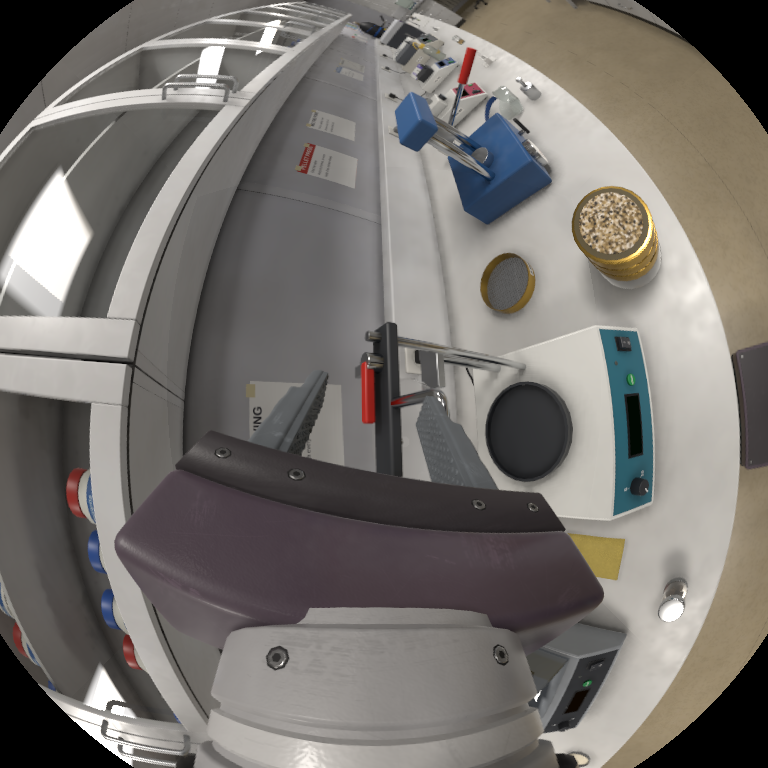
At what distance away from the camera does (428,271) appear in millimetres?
791

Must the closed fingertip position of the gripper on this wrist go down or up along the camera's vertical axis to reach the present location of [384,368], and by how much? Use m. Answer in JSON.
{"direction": "up", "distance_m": 0.027}

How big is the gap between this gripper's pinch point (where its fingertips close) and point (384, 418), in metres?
0.101

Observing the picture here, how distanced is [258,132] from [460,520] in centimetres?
99.1

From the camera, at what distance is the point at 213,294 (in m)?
0.517

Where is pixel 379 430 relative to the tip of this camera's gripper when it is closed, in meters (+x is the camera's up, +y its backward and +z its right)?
(-0.039, -0.106, 0.002)

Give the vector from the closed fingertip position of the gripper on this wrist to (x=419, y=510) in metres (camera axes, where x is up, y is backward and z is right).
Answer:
(-0.021, 0.122, 0.016)

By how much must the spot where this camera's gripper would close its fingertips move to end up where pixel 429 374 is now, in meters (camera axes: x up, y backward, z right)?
(0.025, -0.212, 0.073)

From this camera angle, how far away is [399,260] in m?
0.740

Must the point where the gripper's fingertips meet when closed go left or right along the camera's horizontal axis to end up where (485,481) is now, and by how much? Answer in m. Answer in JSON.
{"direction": "right", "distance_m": 0.047}

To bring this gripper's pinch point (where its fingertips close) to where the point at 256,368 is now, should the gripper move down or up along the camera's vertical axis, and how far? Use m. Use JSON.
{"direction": "up", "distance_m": 0.044}

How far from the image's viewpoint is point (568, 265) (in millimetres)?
457

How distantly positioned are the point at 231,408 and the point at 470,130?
1187 mm

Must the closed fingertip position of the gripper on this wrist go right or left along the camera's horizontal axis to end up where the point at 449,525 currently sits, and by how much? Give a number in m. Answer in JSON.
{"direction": "right", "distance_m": 0.023}

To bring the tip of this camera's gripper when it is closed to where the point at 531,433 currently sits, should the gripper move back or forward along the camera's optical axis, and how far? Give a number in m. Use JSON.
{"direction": "forward", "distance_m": 0.226}

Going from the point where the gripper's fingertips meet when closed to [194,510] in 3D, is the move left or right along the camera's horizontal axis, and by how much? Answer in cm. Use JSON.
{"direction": "left", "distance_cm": 3.1}

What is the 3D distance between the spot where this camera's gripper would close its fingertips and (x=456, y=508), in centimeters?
12.3

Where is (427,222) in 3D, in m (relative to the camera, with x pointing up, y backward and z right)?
(0.566, -0.847, 0.152)

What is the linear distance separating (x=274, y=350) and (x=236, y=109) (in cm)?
52.6

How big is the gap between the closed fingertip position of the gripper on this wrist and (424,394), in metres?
0.061
